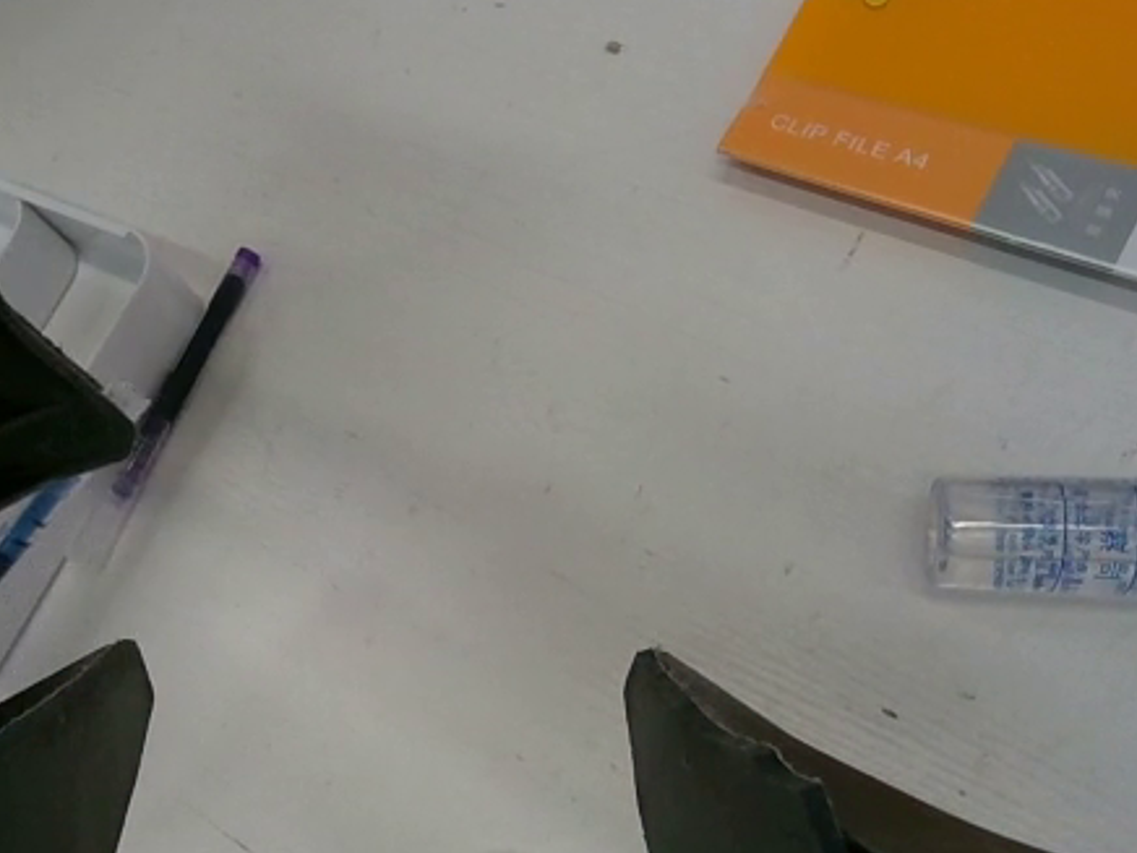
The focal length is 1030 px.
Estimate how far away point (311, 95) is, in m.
0.430
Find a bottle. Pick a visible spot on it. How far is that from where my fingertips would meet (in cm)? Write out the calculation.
Where the fingertips would meet: pixel (385, 674), depth ≈ 14.9 cm
Bottle: pixel (1062, 538), depth ≈ 27.3 cm
Forward = object depth - fingertip depth = 27.3 - 14.9 = 12.4 cm
Right of the fingertips ≈ 17.7 cm
Down from the fingertips ≈ -2.3 cm
Distance = sqrt(forward^2 + right^2 + down^2) = sqrt(12.4^2 + 17.7^2 + (-2.3)^2) = 21.7 cm
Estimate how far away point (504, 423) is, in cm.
36.0
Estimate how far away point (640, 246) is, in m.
0.364
